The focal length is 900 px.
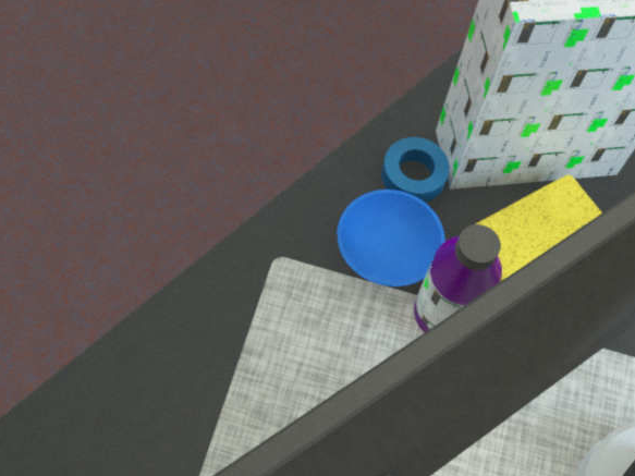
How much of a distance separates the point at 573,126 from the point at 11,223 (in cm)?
120.4

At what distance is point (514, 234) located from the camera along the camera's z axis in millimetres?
748

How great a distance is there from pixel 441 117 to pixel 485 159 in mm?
67

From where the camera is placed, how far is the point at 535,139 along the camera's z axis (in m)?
0.74

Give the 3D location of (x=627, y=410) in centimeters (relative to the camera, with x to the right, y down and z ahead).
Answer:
(24.8, 13.8, 71.6)

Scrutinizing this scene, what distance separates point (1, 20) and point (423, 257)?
4.629 ft

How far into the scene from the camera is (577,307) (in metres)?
0.35

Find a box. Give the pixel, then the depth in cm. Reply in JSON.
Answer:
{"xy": [575, 59], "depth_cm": 65.0}

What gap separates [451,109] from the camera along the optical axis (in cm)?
77.2

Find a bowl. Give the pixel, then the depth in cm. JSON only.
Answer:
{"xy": [389, 236], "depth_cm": 76.8}

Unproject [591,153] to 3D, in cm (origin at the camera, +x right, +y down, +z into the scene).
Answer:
(23.8, -7.4, 77.7)

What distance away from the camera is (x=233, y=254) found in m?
0.76

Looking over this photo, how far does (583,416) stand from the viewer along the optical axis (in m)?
0.71

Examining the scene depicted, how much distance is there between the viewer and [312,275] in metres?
0.75

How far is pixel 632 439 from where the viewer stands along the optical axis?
0.67m

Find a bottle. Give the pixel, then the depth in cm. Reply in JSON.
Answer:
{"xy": [459, 275], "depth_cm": 64.4}
